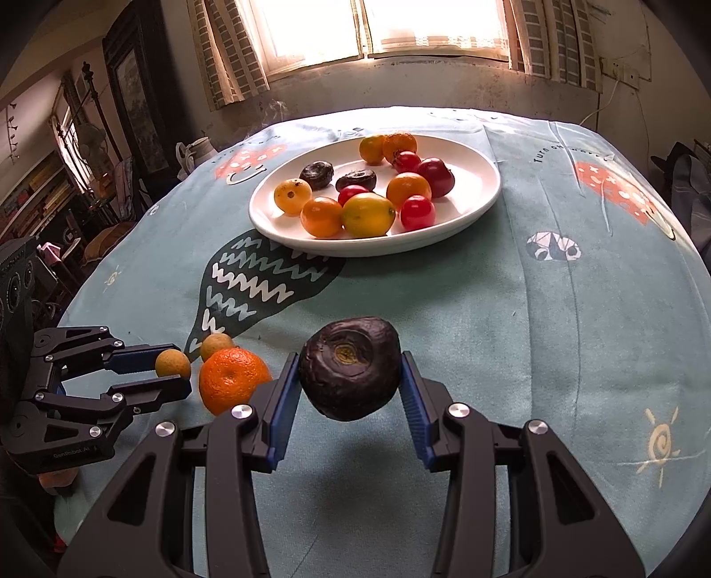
> How far back from the lens is the wrinkled dark purple fruit @ (349,367)?
Approximately 10.4 cm.
> How far into the scene is the stained grey wall @ (400,93), counting from the camera?
Approximately 85.6 cm.
> distance camera the spot at pixel (273,259)
Approximately 23.6 cm.
> Between the stained grey wall @ (400,93) and the wrinkled dark purple fruit @ (349,367), what's the distance?
Approximately 111.4 cm.
> The spot at pixel (137,323) and the spot at pixel (207,416): which is further from the camera?
The spot at pixel (137,323).
